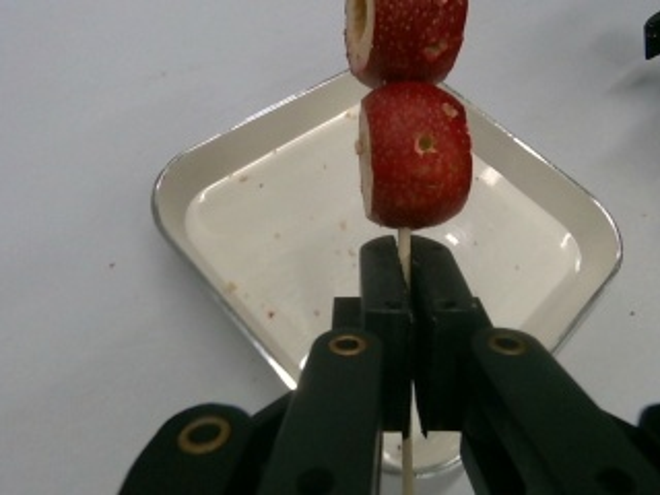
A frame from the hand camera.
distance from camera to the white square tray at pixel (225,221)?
18.5 centimetres
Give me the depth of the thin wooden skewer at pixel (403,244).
9.4 centimetres
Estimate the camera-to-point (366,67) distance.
9.2 centimetres
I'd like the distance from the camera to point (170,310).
16.6 centimetres
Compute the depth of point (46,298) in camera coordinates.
16.4 centimetres
